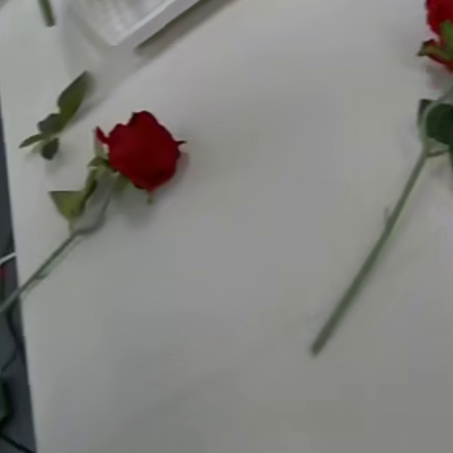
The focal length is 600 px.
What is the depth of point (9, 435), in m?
1.47
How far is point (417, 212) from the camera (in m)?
0.43
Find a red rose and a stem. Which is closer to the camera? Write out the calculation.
Red rose: at (144, 150), depth: about 56.7 cm
Stem: at (341, 309), depth: about 41.9 cm
Comparison: 41.9 < 56.7
Answer: stem
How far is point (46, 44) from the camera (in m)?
0.94
